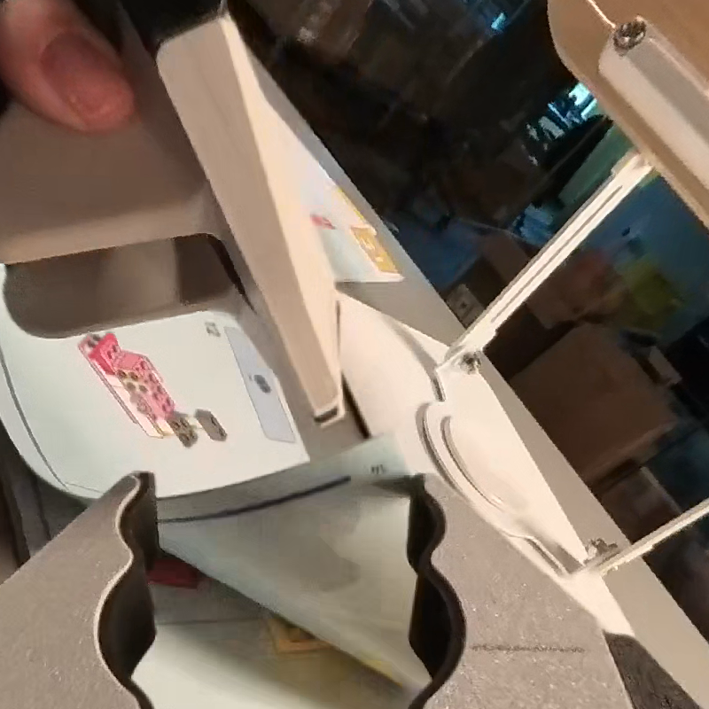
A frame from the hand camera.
Pixel x=404, y=270 appears at a camera distance of 55 cm.
Measured from the camera, pixel x=580, y=639 is 9 cm away.
Looking through the camera, pixel x=68, y=40 is about 13 cm away.
The vector from pixel x=661, y=642 to pixel x=68, y=40 has a length of 42 cm.
In this image, the depth of pixel x=661, y=642 is roughly 41 cm.
The distance from the camera to pixel x=323, y=51 exceeds that to pixel x=152, y=385 by 392 cm.
In camera coordinates, pixel x=338, y=635 has a depth of 18 cm.
